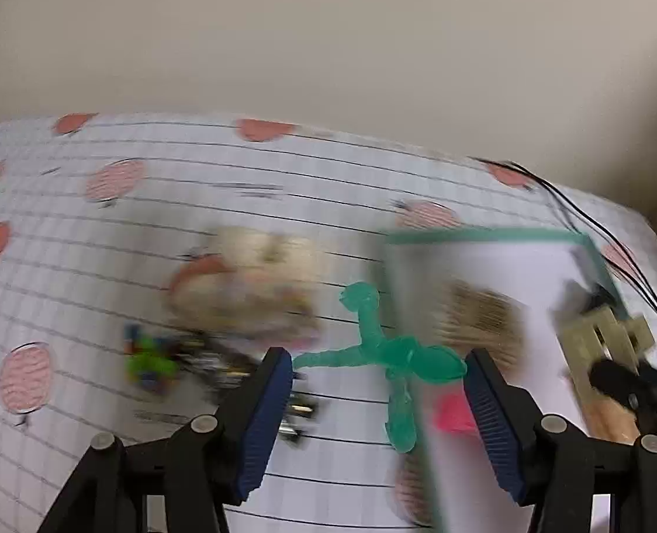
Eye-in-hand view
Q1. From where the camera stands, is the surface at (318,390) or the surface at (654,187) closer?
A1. surface at (318,390)

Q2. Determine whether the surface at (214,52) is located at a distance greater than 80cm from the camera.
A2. No.

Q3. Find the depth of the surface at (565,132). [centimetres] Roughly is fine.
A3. 38

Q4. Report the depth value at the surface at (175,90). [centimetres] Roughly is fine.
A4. 40

